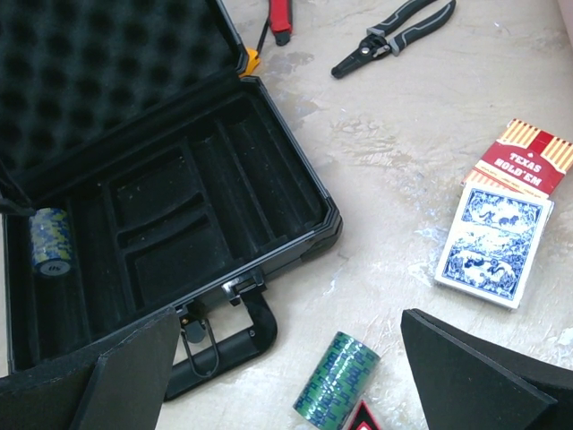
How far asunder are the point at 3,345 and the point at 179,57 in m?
0.36

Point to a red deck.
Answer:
(527, 161)

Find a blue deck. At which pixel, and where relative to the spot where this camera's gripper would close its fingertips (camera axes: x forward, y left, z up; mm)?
(493, 242), offset (162, -166, 16)

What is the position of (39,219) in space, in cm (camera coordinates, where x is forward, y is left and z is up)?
(41.8, 26.3, -0.5)

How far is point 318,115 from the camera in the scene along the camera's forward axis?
451 mm

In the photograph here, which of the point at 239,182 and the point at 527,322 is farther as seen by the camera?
the point at 239,182

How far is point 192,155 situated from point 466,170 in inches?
11.35

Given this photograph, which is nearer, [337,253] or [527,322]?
[527,322]

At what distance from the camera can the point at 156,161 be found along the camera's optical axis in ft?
1.49

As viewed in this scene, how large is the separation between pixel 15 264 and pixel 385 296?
1.205ft

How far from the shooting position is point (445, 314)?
0.32m

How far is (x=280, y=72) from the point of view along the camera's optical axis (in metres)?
0.50

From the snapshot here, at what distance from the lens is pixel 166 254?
40.4 centimetres

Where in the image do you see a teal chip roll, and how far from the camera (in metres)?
(337, 380), 0.284 metres

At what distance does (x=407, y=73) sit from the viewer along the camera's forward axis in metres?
0.45

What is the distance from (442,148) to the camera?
391mm

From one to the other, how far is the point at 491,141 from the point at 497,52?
0.12 m

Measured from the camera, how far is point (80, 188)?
1.461ft

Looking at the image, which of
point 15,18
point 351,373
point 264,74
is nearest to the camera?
point 351,373

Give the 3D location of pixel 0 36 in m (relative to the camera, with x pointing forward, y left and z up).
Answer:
(0.404, 0.294, 0.183)
